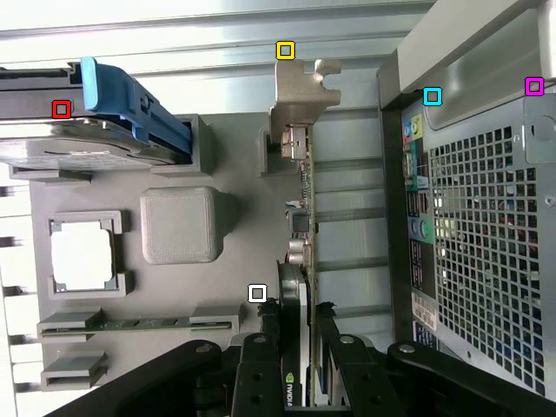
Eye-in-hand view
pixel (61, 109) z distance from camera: 11 centimetres
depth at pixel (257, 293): 27 centimetres
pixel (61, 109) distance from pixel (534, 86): 17 centimetres
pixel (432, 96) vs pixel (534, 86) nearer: pixel (534, 86)
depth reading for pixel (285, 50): 27 centimetres
